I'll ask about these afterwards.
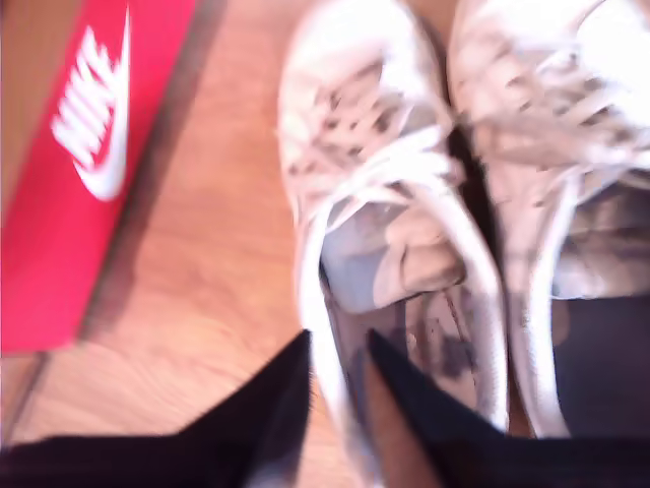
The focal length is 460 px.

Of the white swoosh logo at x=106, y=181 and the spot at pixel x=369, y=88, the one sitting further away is the white swoosh logo at x=106, y=181.
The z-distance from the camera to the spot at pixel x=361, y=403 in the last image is 20.2 centimetres.
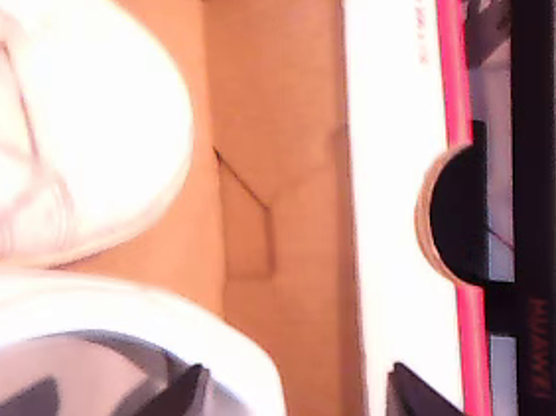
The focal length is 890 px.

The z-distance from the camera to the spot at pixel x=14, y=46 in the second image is 21.8 centimetres.
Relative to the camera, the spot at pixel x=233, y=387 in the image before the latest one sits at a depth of 28.8 centimetres.
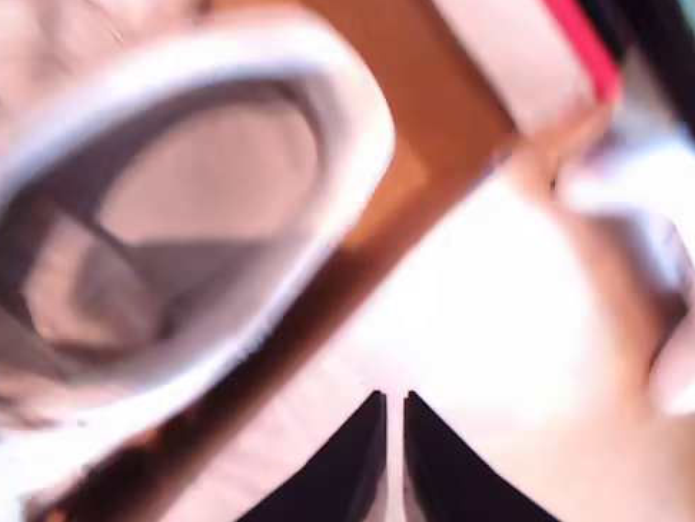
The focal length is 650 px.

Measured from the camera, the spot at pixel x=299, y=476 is 9.4 centimetres away.
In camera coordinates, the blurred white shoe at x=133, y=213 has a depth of 23.3 centimetres.
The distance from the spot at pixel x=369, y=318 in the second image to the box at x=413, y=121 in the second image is 6.1 centimetres.
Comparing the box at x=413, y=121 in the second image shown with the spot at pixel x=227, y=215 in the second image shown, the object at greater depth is the spot at pixel x=227, y=215 in the second image shown.
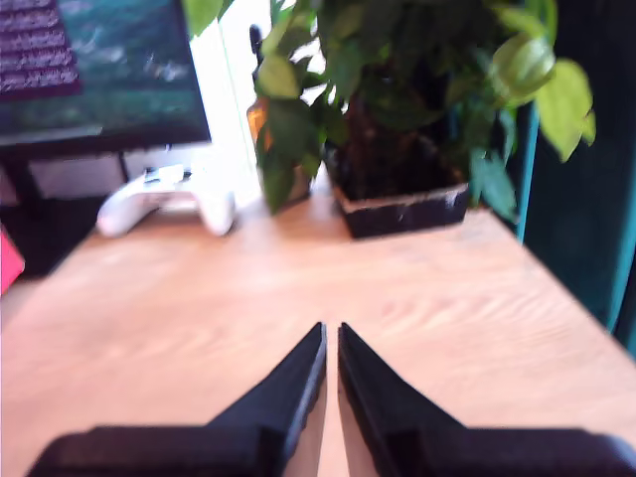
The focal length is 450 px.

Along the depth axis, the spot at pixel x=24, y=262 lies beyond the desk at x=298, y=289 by 8.0 centimetres.
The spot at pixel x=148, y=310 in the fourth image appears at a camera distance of 38.8 centimetres.
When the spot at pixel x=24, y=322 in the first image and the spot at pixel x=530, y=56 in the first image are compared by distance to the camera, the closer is the spot at pixel x=530, y=56 in the first image.
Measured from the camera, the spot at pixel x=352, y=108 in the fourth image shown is 45.7 centimetres away.
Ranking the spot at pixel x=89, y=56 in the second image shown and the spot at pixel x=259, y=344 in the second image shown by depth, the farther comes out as the spot at pixel x=259, y=344 in the second image shown.
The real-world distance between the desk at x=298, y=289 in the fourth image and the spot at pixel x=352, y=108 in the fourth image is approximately 19.5 centimetres.
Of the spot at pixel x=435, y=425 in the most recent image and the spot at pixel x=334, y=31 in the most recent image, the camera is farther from the spot at pixel x=334, y=31 in the most recent image.
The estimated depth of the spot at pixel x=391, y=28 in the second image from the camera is 26.3 centimetres.
